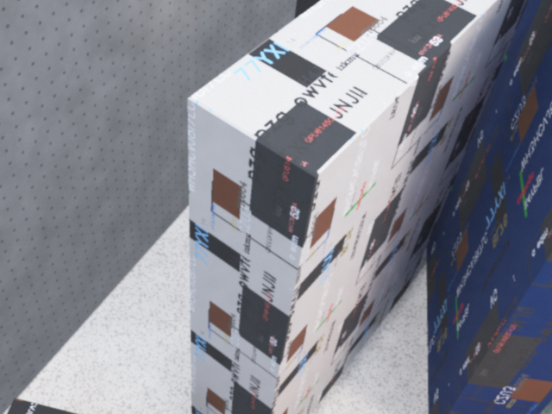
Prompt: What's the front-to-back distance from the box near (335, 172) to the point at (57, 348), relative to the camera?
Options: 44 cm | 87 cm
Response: 87 cm

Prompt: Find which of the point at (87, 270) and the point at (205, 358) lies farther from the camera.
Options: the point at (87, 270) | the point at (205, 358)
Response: the point at (87, 270)

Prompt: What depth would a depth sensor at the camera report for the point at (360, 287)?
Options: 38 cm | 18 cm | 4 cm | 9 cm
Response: 38 cm

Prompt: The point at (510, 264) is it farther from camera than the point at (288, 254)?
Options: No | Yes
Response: Yes

